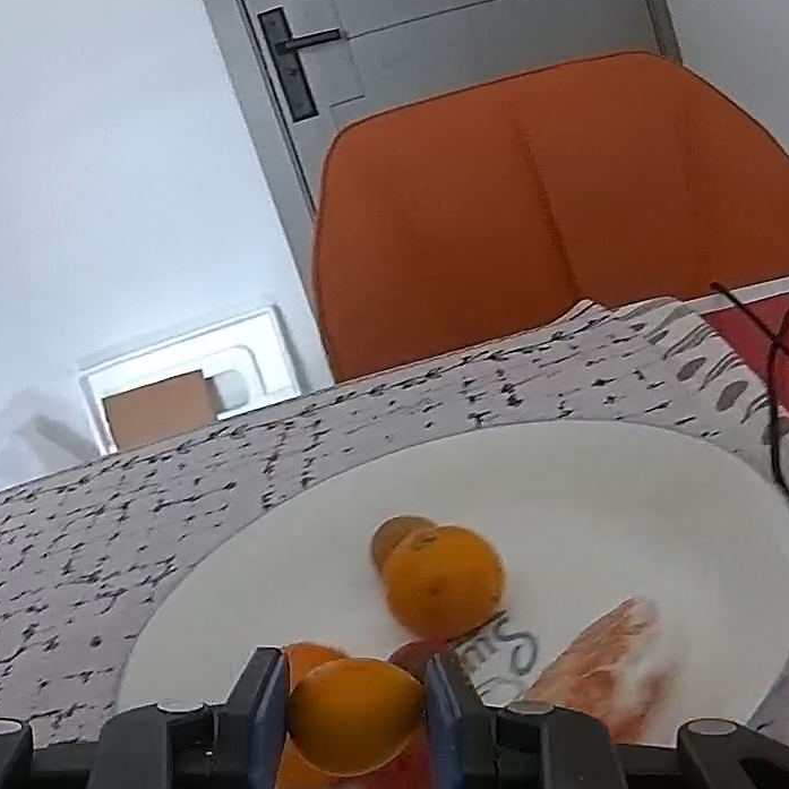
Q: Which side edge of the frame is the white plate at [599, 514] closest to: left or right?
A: Right.
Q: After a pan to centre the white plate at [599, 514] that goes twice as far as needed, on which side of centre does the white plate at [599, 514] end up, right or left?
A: Left.
